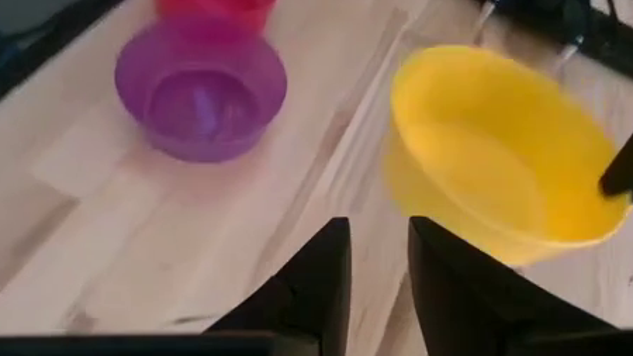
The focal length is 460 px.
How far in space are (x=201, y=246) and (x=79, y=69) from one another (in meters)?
0.178

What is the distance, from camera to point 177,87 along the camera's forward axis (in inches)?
14.80

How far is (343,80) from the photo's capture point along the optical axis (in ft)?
1.392

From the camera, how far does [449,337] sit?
0.078 m

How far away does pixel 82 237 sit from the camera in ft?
1.008

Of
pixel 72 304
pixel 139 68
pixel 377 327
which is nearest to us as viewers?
pixel 72 304

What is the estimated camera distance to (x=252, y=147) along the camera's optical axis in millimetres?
360

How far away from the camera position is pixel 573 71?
50.8cm

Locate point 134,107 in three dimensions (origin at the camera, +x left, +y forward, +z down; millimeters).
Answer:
(132, 338, -52)

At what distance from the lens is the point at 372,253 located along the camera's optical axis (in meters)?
0.345

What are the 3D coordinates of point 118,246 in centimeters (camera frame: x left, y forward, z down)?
(12.9, 30.9, 4.5)

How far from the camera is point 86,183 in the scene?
32.5 centimetres

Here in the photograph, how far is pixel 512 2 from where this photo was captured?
513mm

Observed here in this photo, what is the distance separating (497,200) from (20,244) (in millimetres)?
287

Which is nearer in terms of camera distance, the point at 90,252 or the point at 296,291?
the point at 296,291

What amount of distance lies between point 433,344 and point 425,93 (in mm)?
170

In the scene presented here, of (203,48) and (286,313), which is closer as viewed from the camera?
(286,313)

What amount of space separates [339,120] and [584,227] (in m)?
0.235

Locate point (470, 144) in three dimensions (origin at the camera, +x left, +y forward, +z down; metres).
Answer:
(-0.084, 0.246, -0.019)

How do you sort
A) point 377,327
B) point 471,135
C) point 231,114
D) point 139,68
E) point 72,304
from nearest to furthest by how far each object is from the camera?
point 471,135 < point 72,304 < point 377,327 < point 139,68 < point 231,114

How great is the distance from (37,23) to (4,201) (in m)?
0.150

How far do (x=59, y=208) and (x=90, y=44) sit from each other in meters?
0.149

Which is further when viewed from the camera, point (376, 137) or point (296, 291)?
point (376, 137)
